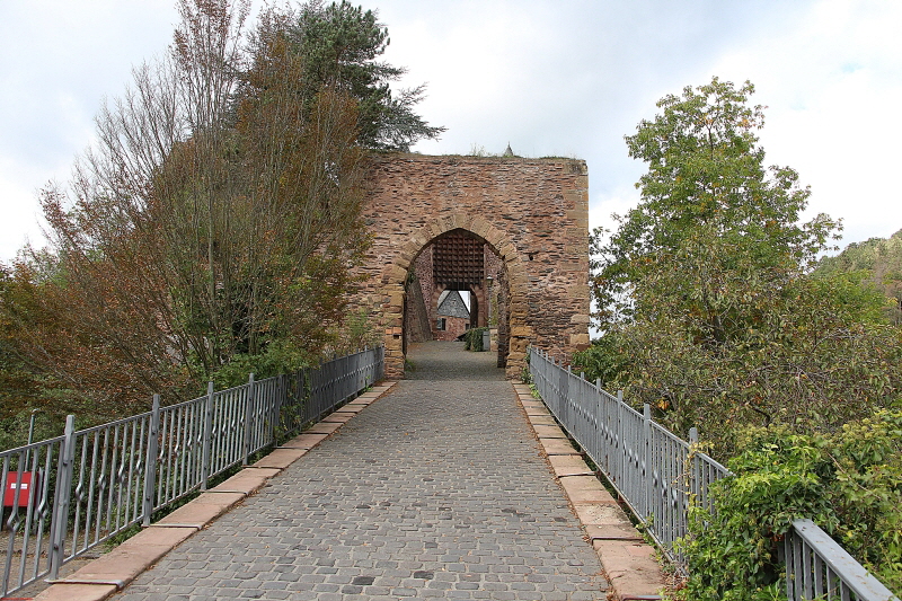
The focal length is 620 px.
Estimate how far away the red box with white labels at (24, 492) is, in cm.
329.0
